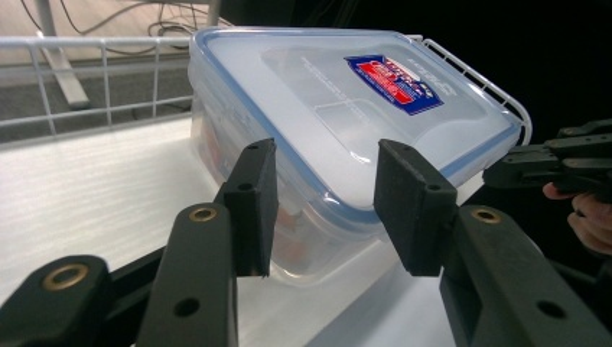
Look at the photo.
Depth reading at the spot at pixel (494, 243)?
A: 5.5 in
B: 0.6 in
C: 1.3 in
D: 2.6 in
D: 2.6 in
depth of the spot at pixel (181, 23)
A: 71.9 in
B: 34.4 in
A: 71.9 in
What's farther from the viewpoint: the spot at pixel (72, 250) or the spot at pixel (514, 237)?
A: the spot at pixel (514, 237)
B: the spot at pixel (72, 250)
B: the spot at pixel (72, 250)
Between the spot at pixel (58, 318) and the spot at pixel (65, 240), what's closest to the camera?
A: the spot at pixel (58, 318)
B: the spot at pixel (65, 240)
A: the spot at pixel (58, 318)
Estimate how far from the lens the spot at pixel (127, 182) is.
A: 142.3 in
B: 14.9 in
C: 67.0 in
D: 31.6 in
B: 14.9 in
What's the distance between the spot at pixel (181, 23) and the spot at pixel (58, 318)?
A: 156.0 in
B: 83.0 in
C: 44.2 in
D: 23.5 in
B: 83.0 in
